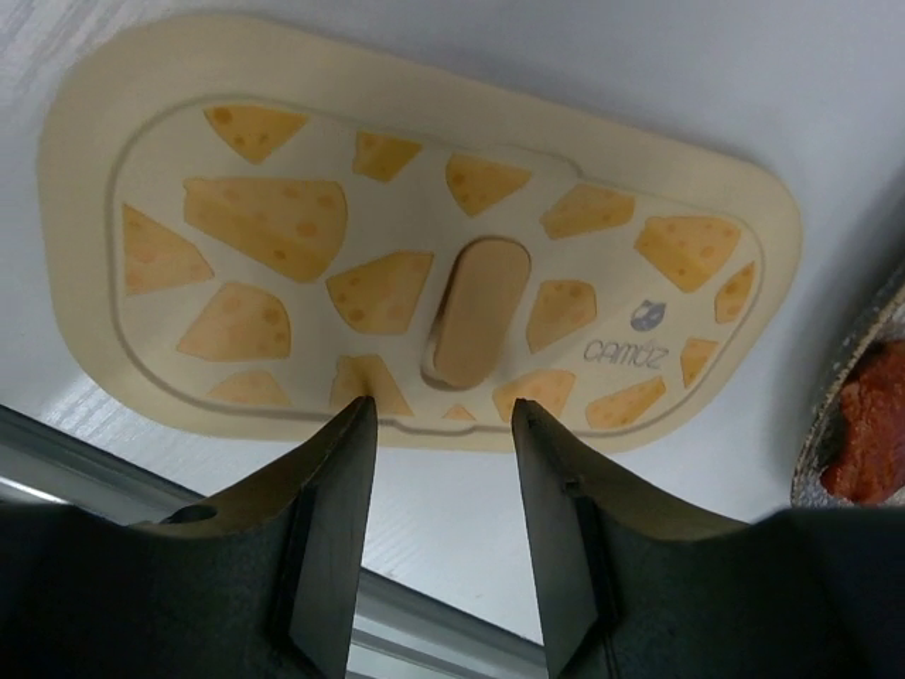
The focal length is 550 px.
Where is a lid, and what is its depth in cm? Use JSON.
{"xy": [284, 212], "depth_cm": 11.1}
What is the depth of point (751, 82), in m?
0.128
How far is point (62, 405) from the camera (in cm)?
14.2
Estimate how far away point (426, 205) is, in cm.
11.8
